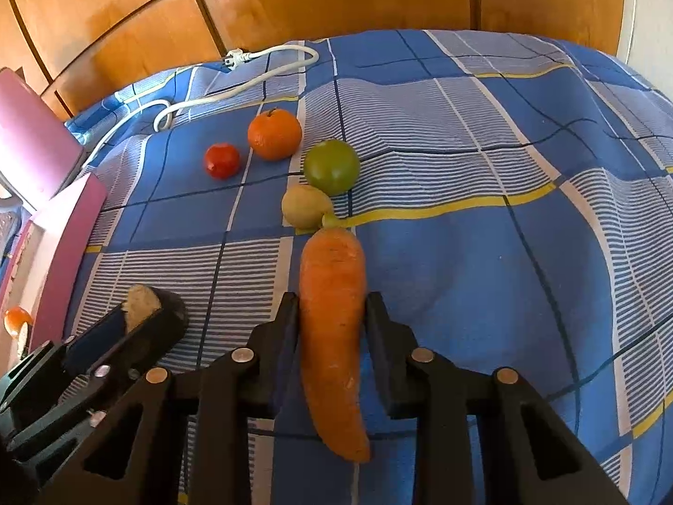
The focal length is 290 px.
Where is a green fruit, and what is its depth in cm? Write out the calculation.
Pixel: (331, 164)
Edge pixels: (308, 152), (356, 180)
Size in pixels = √((356 - 308)² + (180 - 152)²) = 56 px
Actual size ≈ 3.2 cm
Distance from the camera = focal length × actual size / size in pixels = 290 × 3.2 / 56 = 16.6 cm
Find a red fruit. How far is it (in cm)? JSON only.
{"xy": [221, 157], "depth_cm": 19.6}
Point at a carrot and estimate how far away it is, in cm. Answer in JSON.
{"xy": [333, 265], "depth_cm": 11.5}
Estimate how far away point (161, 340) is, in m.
0.10
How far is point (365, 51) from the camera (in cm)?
28.9
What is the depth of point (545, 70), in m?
0.22
